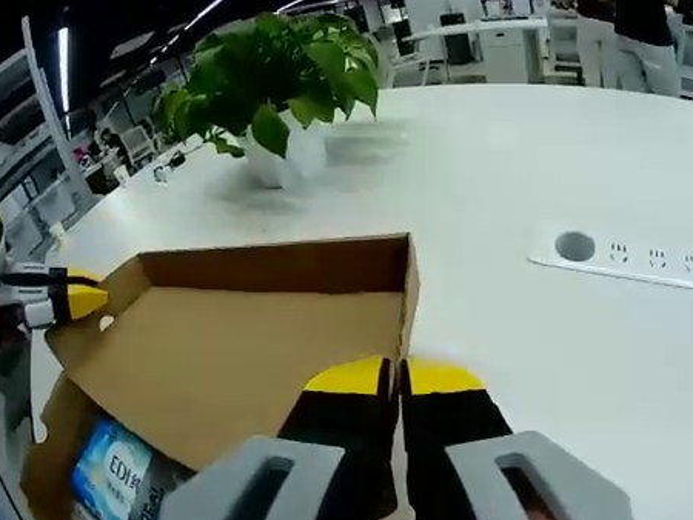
Question: I'm checking: the surface at (436, 174) further than 40 inches from the camera?
Answer: No.

Question: how far is the white power strip at (661, 271) from the surface at (250, 428) in real life
Answer: Around 13.1 inches, point to point.

Question: Between the lid at (253, 345) and the surface at (133, 323), what's the distance?
Answer: It's about 6.4 inches.

Question: Depth-wise, which is further back, the surface at (601, 377) or the surface at (476, 306)?
Answer: Farther: the surface at (476, 306)

